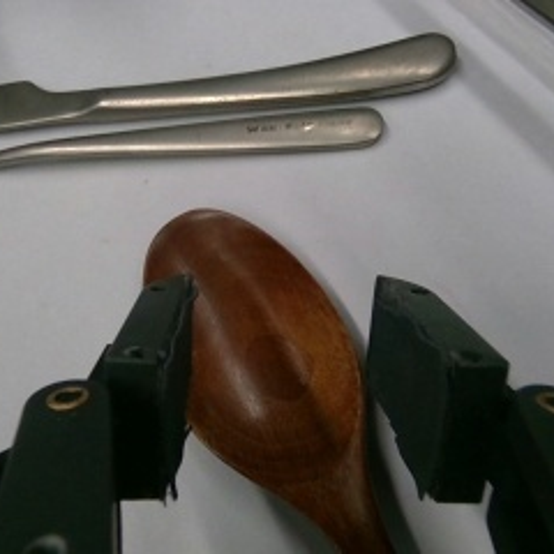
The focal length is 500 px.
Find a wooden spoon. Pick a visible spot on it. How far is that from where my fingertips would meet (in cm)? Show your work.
Where the fingertips would meet: pixel (271, 315), depth ≈ 11.2 cm
Wooden spoon: pixel (275, 388), depth ≈ 10.3 cm
Ahead = object depth − fingertip depth = 10.3 − 11.2 = -0.9 cm
Right of the fingertips ≈ 0.0 cm
Down from the fingertips ≈ 1.4 cm
Total distance = √(ahead² + right² + down²) = √((-0.9)² + 0.0² + 1.4²) = 1.7 cm
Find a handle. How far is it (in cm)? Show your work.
Position in the image: (335, 130)
Edge pixels: (11, 148), (382, 127)
Size in the image = √((382 − 11)² + (148 − 127)²) = 372 px
Real size ≈ 11.4 cm
Distance from the camera = focal length × real size / size in the image = 500 × 11.4 / 372 = 15.3 cm
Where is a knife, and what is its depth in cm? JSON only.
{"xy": [405, 65], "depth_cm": 14.2}
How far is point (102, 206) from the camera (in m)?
0.15
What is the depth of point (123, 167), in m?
0.15
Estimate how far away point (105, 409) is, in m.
0.06
